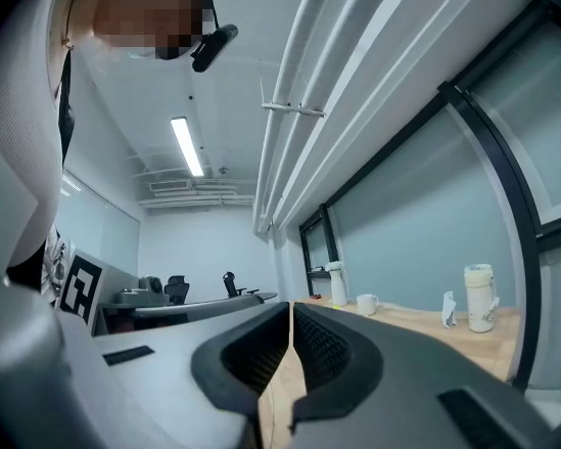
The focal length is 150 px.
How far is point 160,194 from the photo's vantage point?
2840 millimetres

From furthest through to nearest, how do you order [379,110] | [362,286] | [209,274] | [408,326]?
[209,274] > [362,286] > [379,110] > [408,326]

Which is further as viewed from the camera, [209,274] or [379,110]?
[209,274]

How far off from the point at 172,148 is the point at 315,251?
10.356 ft

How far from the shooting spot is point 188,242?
311.2cm

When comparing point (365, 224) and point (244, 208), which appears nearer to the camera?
point (365, 224)

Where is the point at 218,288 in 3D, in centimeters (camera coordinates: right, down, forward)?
(-129.1, 130.7, 293.6)

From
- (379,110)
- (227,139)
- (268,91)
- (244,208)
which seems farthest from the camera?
(244,208)

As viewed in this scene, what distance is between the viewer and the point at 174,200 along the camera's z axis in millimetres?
2978

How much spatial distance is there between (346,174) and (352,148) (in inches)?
13.68

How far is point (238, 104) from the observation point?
1857 millimetres

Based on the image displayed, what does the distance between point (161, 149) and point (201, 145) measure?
843 millimetres

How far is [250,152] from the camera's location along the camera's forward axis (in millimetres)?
2802

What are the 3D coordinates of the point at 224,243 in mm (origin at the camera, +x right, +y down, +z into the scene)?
(-1234, 420, 3293)

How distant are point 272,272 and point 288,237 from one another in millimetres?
1102

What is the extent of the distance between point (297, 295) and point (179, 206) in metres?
3.071

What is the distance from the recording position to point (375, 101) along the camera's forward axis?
0.643 metres

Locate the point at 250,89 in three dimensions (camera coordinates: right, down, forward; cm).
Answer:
(-42.1, -176.9, 165.7)

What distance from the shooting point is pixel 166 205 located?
297.2 cm

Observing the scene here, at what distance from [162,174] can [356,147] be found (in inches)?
148.73

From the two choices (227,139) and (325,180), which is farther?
(227,139)

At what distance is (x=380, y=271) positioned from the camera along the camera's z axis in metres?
1.092

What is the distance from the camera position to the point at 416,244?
2.559ft
